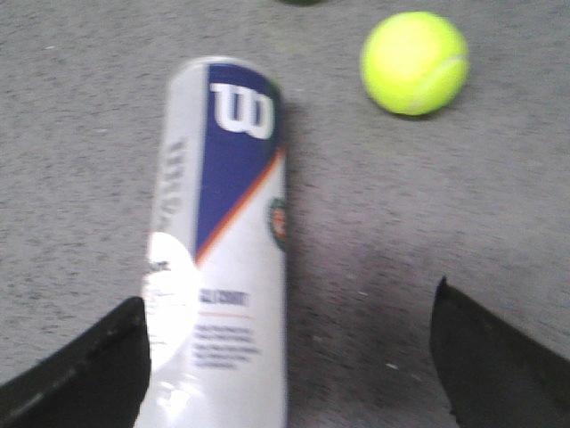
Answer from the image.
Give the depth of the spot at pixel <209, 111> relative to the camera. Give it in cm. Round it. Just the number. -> 25
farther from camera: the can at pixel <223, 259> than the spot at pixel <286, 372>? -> no
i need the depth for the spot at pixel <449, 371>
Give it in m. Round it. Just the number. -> 0.10
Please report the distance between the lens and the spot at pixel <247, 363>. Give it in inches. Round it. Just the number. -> 8
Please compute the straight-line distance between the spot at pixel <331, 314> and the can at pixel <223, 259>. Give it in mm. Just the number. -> 93
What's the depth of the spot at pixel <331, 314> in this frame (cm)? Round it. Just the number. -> 27
